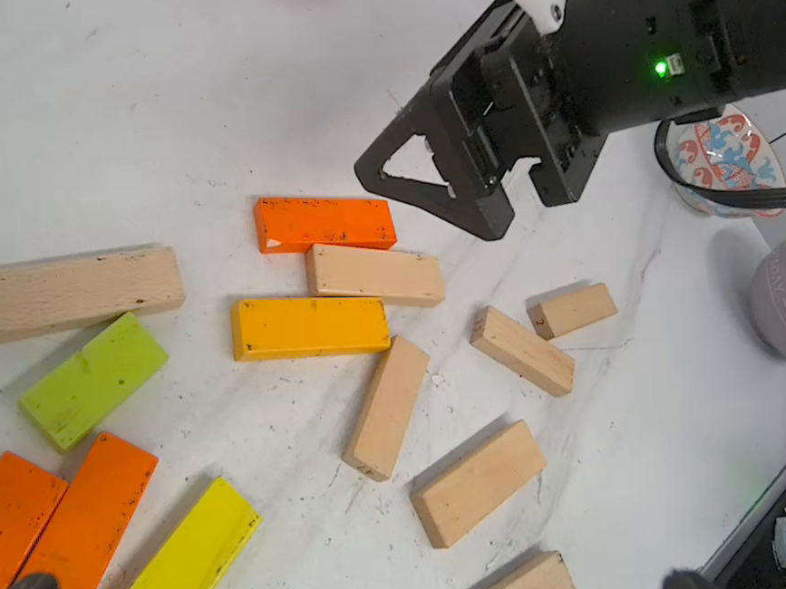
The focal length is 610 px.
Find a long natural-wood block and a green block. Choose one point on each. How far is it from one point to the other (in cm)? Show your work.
Long natural-wood block: at (64, 294), depth ≈ 28.8 cm
Green block: at (94, 381), depth ≈ 27.8 cm
Gap in the image plane ≈ 4.1 cm
Depth gap = 28.8 - 27.8 = 1.0 cm
Straight-line distance = sqrt(gap in the image plane^2 + depth gap^2) = sqrt(4.1^2 + 1.0^2) = 4.2 cm
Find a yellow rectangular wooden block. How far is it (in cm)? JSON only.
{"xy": [330, 324], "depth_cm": 34.6}
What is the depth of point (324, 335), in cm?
34.1
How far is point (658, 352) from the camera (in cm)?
48.7
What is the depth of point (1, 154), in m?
0.312
